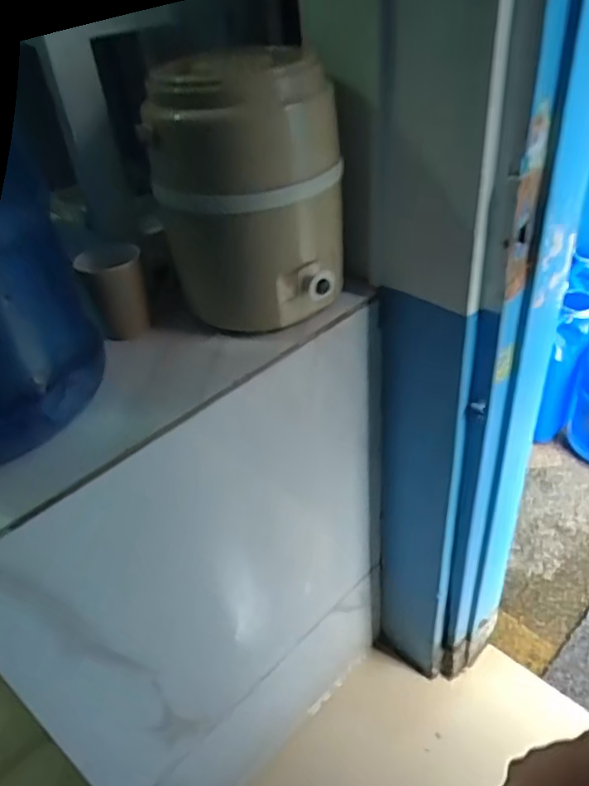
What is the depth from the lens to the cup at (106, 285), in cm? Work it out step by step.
Edge pixels: (114, 243), (114, 340)
True size across the line of sight ≈ 12.0 cm
Apparent size = 340 − 243 = 97 px
Focal length ≈ 590 px
Depth = focal length × true size / apparent size = 590 × 12.0 / 97 = 73.0 cm
